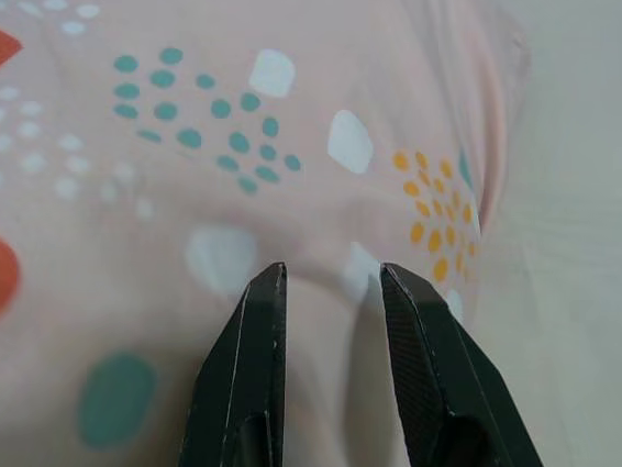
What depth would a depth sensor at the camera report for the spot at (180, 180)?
approx. 10.3 centimeters
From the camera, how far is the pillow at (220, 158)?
approx. 11.0 centimeters
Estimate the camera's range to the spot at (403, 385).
approx. 8.8 centimeters
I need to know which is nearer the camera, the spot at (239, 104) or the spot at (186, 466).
the spot at (186, 466)
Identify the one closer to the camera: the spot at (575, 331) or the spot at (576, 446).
the spot at (576, 446)
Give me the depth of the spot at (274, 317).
approx. 8.3 centimeters
